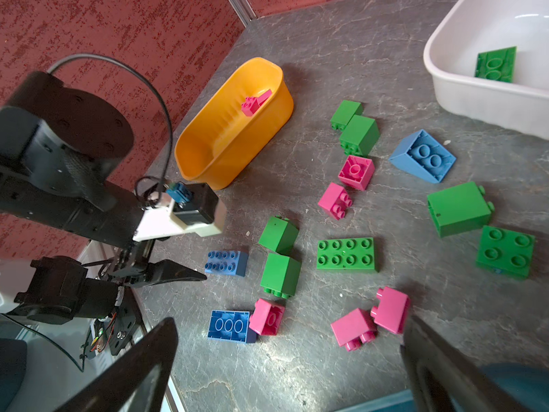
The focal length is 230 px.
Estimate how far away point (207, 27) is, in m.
0.70
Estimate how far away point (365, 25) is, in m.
0.42
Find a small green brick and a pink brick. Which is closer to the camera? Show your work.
Small green brick: at (506, 246), depth ≈ 18.6 cm
Pink brick: at (355, 329), depth ≈ 20.7 cm
Comparison: 18.6 < 20.7
Answer: small green brick
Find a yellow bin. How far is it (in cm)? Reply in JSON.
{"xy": [241, 133], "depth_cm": 37.5}
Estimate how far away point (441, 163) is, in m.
0.25
